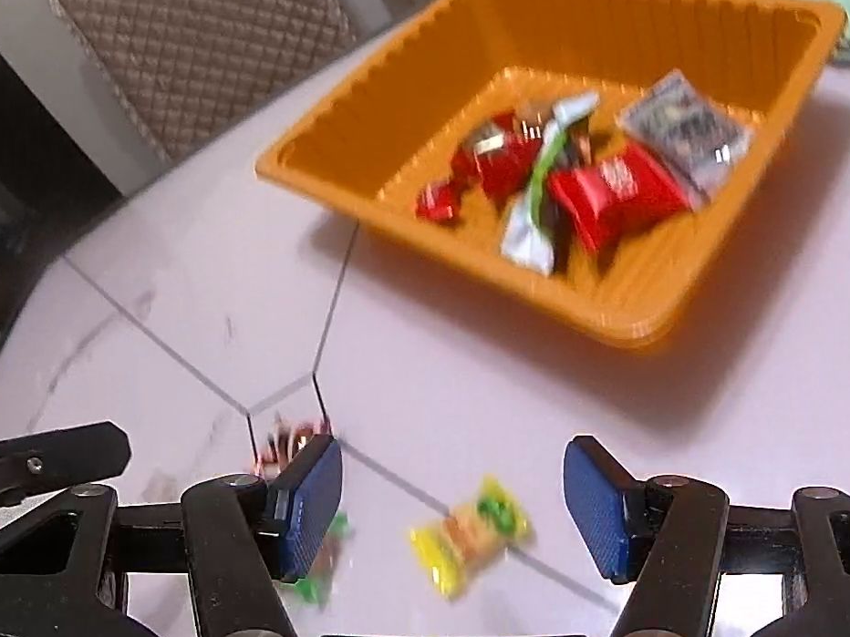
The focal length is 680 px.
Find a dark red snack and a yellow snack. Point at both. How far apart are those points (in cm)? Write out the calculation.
Dark red snack: pixel (614, 197), depth: about 31.2 cm
Yellow snack: pixel (456, 547), depth: about 25.4 cm
Difference in the image plane: about 16.2 cm
Depth difference = 31.2 - 25.4 = 5.8 cm
Straight-line distance = sqrt(difference in the image plane^2 + depth difference^2) = sqrt(16.2^2 + 5.8^2) = 17.2 cm
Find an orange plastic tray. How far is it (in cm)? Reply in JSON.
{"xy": [497, 41], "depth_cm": 46.0}
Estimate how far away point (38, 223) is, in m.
2.675
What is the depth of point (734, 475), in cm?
23.9
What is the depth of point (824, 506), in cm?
7.9
